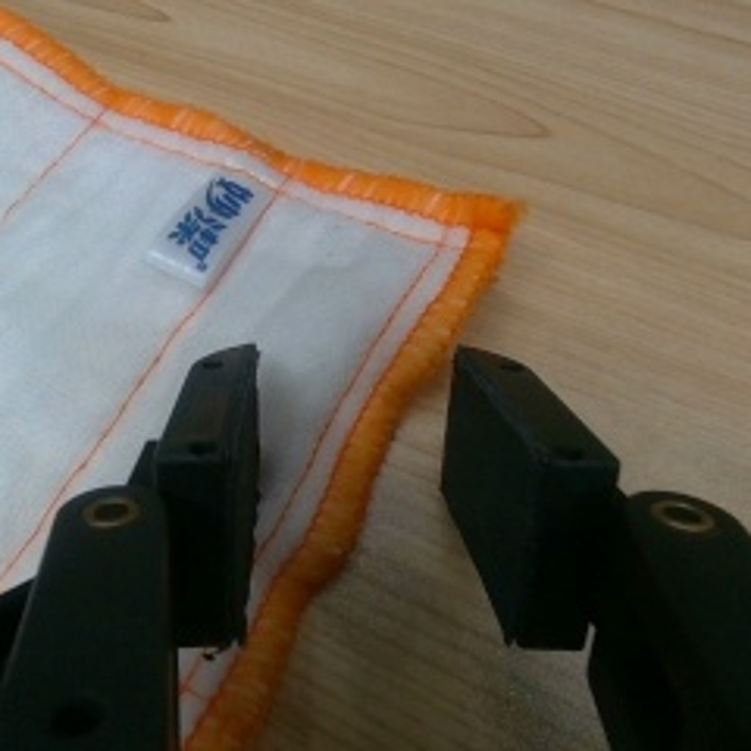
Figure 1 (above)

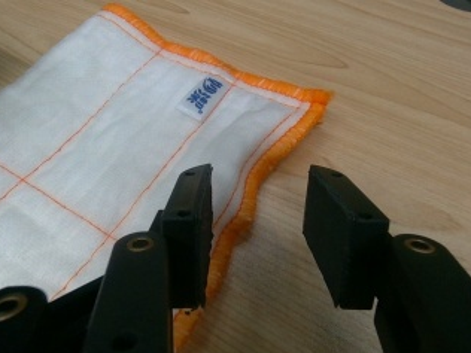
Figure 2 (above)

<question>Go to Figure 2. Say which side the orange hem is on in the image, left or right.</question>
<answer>right</answer>
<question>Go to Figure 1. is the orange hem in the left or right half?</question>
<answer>right</answer>
